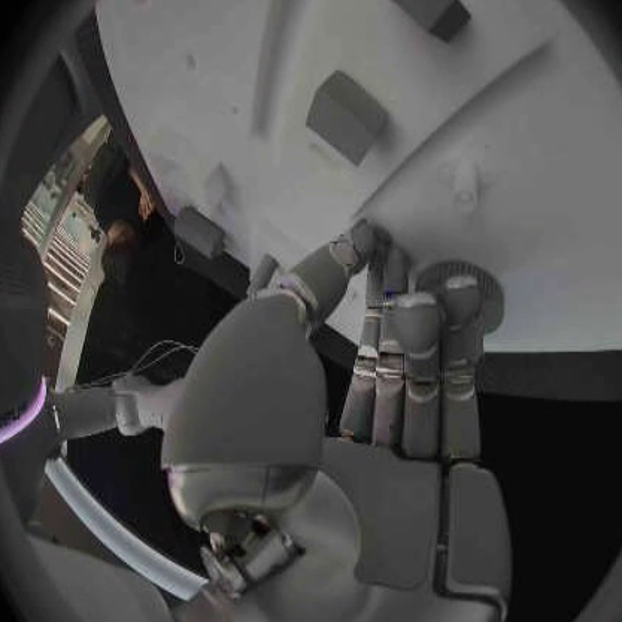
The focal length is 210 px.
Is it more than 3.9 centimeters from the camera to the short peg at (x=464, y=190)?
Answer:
yep
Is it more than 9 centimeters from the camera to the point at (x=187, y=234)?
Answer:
yep
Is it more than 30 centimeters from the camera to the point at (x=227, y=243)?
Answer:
nope
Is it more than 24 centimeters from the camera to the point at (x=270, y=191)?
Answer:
nope
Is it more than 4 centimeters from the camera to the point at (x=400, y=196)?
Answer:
yep
